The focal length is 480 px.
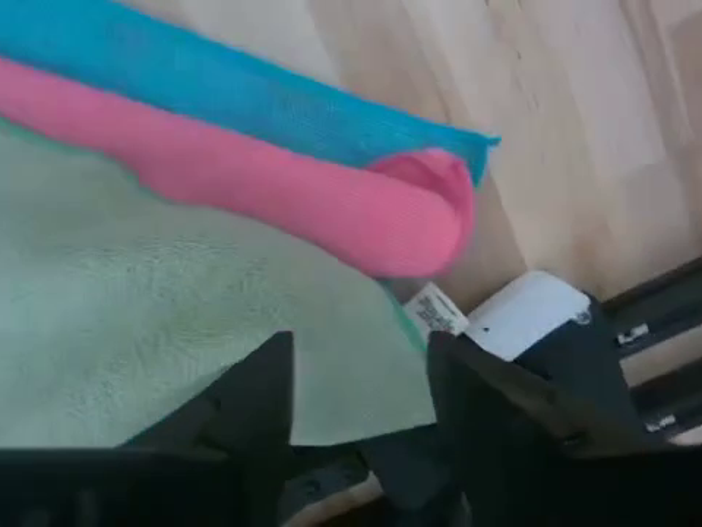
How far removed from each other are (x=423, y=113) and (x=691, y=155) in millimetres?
125

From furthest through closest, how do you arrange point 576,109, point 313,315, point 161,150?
point 576,109 → point 161,150 → point 313,315

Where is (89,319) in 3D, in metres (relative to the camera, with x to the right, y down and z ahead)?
(-0.087, 0.019, 0.150)

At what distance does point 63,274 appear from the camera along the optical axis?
0.481 feet

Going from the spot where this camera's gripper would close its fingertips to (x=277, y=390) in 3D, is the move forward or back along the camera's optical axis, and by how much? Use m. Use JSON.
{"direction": "back", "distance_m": 0.031}

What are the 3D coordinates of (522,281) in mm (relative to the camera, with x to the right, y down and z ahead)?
(80, 9, 227)

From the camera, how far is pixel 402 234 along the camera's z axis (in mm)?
189

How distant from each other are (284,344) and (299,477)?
0.511 ft

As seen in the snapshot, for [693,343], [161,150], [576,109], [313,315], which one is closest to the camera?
[313,315]

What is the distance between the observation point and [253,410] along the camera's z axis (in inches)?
2.65

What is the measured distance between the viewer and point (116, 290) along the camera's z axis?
14.9 centimetres

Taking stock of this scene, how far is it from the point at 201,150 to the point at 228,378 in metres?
0.133

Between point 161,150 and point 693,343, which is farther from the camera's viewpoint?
point 693,343

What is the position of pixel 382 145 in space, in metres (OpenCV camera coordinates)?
(0.013, -0.050, 0.203)

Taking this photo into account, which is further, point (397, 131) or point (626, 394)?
point (626, 394)

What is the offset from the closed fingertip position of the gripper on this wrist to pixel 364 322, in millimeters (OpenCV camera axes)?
(3, 3, 67)

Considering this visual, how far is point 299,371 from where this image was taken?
159mm

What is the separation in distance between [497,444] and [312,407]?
99mm

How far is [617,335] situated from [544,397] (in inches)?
6.89

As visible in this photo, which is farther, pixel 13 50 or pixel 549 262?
pixel 549 262

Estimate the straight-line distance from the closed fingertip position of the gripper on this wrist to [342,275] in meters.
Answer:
0.069

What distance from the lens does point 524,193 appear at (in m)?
0.222

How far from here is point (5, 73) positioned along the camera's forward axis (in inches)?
6.78

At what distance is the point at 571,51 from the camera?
8.10 inches

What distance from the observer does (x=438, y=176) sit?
19.5cm

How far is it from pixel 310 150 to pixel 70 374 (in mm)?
124

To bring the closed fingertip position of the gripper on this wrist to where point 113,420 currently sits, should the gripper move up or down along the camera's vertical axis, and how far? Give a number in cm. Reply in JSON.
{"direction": "down", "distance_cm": 3.2}
